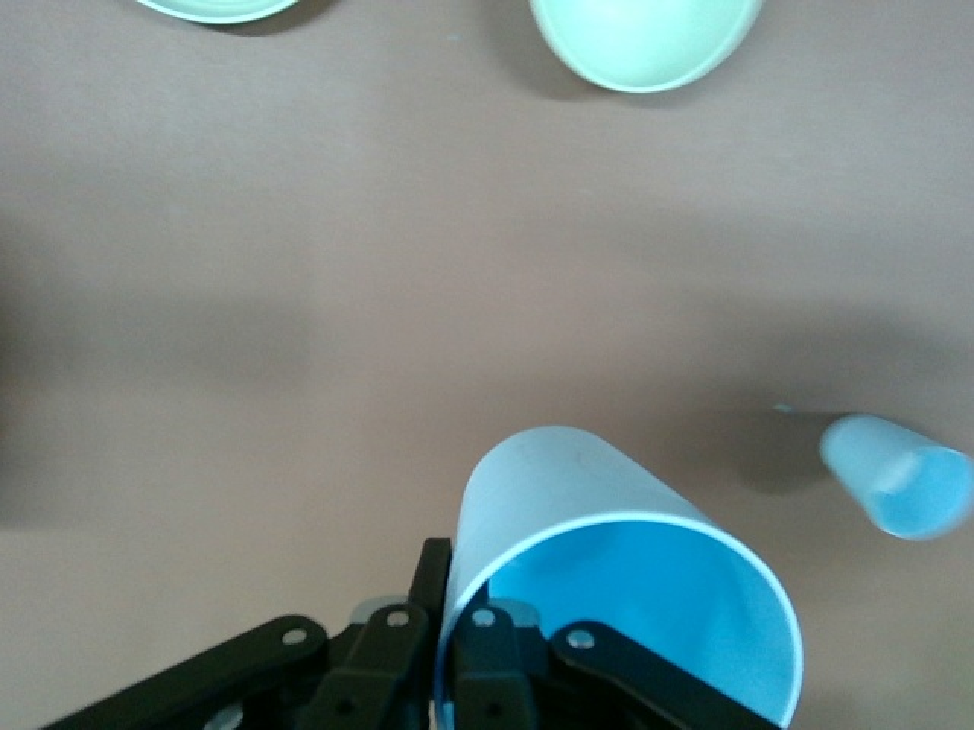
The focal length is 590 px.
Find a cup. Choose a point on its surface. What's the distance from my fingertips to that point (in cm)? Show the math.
Where the fingertips would meet: at (454, 594), depth ≈ 16.4 cm
Cup: at (910, 482), depth ≈ 45.6 cm
Forward = object depth - fingertip depth = 45.6 - 16.4 = 29.2 cm
Right of the fingertips ≈ 33.7 cm
Down from the fingertips ≈ 2.5 cm
Distance = √(forward² + right² + down²) = √(29.2² + 33.7² + 2.5²) = 44.7 cm
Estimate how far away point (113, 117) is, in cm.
39.7
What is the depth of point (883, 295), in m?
0.466
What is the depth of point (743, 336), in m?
0.472
